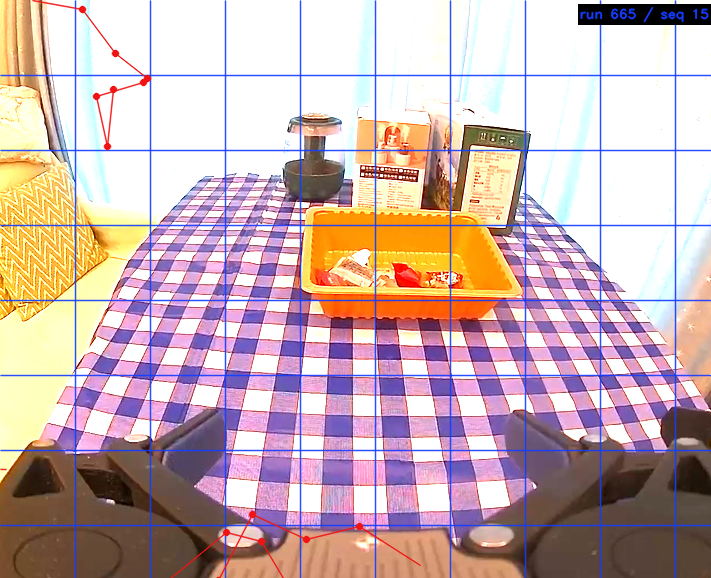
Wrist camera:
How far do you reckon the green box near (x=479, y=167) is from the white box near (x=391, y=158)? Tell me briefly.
16.7 cm or so.
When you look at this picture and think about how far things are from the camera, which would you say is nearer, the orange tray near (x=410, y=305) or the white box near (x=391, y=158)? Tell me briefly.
The orange tray is nearer.
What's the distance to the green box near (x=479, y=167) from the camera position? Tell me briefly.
It's about 69.3 cm away.
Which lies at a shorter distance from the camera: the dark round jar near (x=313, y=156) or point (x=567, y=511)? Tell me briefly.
It's point (x=567, y=511).
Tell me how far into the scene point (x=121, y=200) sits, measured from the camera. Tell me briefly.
Looks like 135.3 cm.
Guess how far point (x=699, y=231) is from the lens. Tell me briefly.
Roughly 93.6 cm.
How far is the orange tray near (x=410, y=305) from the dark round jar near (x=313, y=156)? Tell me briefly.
It's about 44.6 cm.
